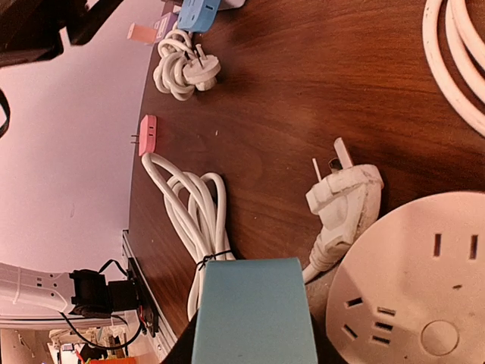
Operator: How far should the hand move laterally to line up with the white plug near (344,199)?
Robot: 3.9 cm to the right.
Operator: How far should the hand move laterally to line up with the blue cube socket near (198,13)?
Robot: 4.6 cm to the left.
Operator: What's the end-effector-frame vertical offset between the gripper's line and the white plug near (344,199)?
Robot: 3.9 cm up.
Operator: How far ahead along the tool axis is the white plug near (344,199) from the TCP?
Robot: 2.8 cm.
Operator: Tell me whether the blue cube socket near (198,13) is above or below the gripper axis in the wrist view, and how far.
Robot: 14.6 cm up.
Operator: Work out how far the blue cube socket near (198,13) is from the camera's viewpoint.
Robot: 19.5 cm.
